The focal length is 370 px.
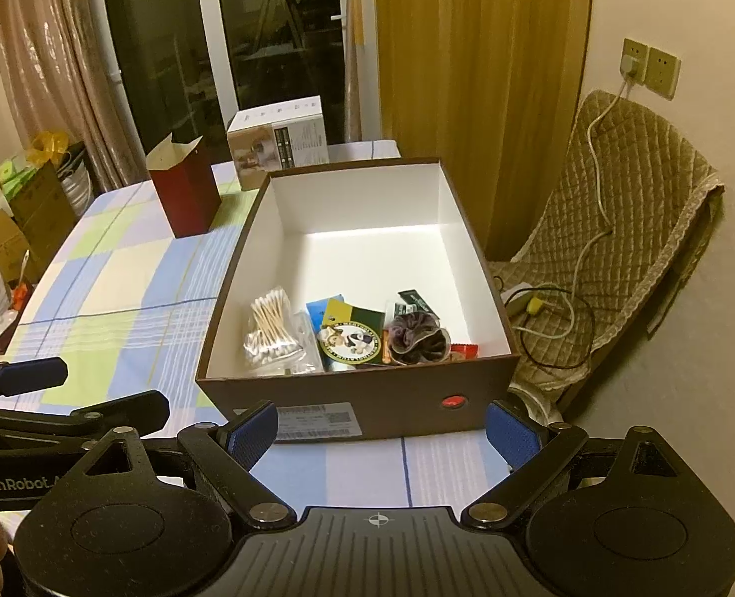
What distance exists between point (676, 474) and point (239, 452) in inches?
4.41

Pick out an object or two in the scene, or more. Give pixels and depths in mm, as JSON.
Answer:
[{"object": "brown cardboard box", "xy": [379, 400], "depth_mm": 287}, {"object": "dark scrunchie", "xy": [417, 340], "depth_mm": 349}, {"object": "red open paper carton", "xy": [183, 195], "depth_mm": 559}, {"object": "round badge card", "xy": [349, 342], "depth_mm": 398}, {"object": "white product box", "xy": [278, 143], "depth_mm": 647}, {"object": "quilted chair", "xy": [624, 240], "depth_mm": 599}]

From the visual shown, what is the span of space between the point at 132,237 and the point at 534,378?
0.899 m

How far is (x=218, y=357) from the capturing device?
11.74 inches

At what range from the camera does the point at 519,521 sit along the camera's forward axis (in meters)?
0.053

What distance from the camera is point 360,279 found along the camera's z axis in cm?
50.5

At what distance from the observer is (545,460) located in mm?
70

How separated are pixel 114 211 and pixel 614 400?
51.88 inches

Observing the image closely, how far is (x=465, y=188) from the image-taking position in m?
0.947

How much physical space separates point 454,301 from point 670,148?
48.8cm

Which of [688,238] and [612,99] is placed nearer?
[688,238]

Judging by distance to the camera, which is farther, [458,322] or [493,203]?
[493,203]

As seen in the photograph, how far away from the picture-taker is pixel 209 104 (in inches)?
65.91

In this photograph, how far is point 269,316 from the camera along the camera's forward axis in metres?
0.370

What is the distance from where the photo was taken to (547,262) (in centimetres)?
88.2

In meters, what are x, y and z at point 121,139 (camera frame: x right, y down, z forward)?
(-1.269, -0.831, 1.486)

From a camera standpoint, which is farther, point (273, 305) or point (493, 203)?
point (493, 203)

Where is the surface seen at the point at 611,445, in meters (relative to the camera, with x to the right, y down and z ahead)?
(0.062, 0.037, 0.075)
